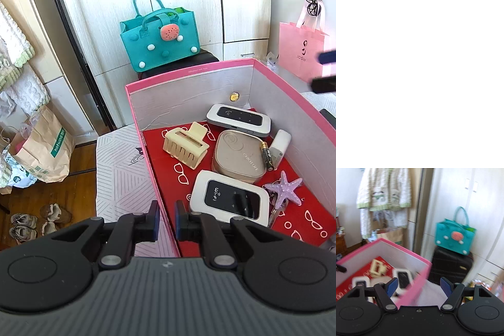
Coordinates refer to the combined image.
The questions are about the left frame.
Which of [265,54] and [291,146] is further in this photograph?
[265,54]

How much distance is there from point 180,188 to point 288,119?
0.18m

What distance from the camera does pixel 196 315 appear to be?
3.9cm

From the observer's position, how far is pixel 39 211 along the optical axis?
1.01 metres

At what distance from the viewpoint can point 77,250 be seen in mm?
61

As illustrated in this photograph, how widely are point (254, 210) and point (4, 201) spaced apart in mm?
1557

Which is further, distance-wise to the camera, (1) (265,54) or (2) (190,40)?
(1) (265,54)

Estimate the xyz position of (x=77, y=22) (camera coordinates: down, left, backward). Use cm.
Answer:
(-62.3, 38.9, -58.2)

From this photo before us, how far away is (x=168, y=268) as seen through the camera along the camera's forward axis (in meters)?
0.06

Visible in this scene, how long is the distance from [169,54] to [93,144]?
799 mm

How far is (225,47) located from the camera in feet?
2.92

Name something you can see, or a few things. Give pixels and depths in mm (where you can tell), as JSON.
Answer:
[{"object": "teal felt bag", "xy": [161, 39], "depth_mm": 615}, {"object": "pink box", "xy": [293, 85]}, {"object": "pink paper bag", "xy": [298, 49], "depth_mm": 637}, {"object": "brown paper bag", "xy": [44, 150], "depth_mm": 804}, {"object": "Wi-Fi router", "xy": [230, 198], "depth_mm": 212}, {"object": "patterned white cloth", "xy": [122, 176], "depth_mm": 284}]

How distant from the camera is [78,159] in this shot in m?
1.17

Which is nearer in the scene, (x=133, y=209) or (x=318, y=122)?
(x=318, y=122)

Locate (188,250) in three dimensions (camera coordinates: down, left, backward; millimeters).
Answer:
(86, -21, -187)

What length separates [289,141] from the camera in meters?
0.23

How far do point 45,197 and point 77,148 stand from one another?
402 mm

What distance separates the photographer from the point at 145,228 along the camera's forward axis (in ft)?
0.32
